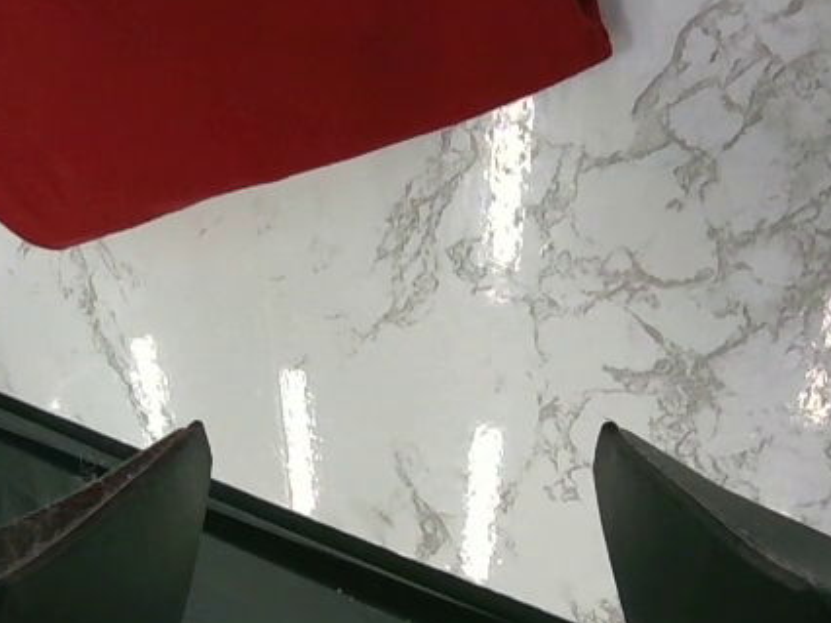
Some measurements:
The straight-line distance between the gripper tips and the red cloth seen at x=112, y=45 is 17.2cm.
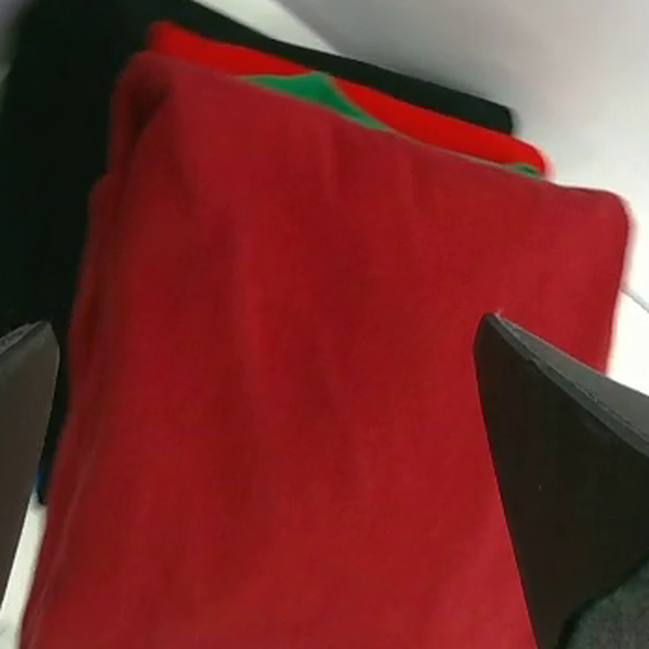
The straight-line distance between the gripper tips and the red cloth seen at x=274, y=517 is 10.1cm.
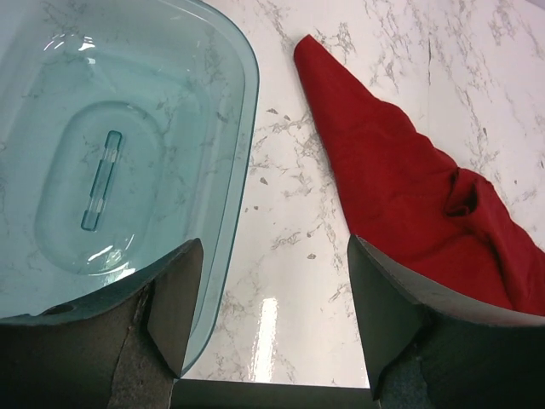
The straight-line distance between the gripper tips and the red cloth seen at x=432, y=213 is 34.0cm.
